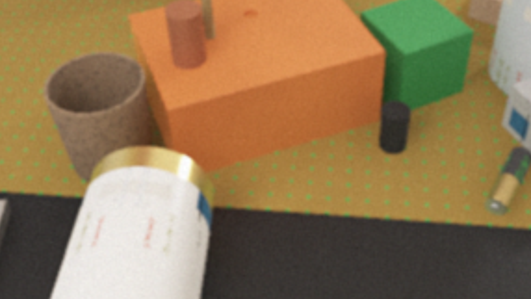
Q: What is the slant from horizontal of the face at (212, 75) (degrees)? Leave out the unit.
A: 0
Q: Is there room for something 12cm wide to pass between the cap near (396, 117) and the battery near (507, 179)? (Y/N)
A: N.
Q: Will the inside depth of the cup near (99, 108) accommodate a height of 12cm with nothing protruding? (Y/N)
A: N.
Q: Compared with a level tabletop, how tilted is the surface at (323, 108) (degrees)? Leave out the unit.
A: 90
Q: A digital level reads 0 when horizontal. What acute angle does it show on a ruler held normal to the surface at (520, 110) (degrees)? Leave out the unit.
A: 0
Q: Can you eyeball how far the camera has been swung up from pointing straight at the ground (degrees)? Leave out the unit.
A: 45
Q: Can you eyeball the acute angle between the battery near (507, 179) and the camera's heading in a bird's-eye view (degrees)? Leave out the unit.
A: 35
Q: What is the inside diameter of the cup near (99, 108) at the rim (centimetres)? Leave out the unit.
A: 6
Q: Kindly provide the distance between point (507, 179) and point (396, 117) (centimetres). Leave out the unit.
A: 8
